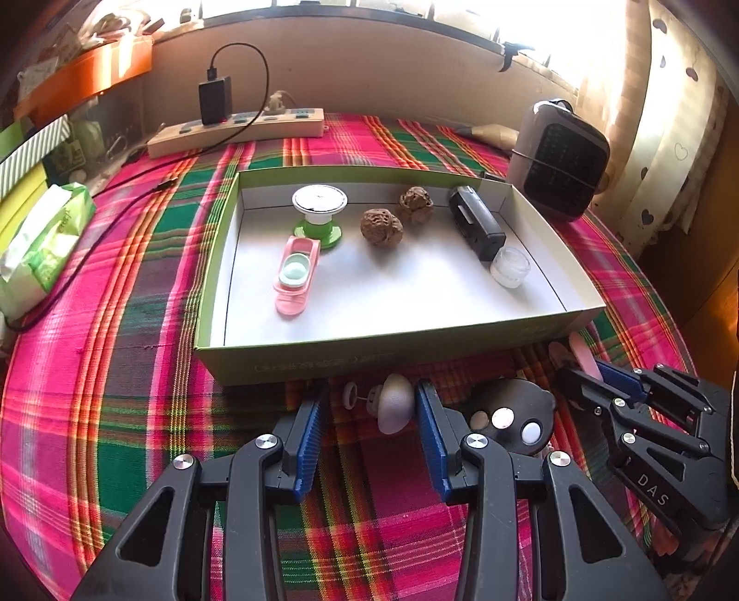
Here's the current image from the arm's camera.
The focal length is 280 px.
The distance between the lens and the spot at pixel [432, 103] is 42.6 centimetres.
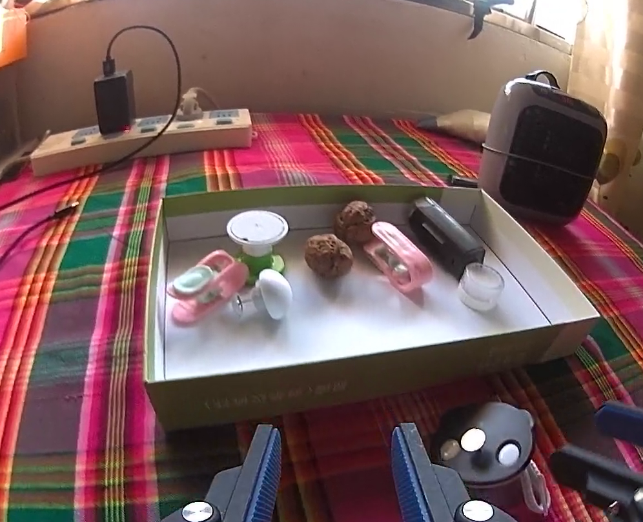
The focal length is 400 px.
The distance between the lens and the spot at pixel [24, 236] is 25.1 centimetres.
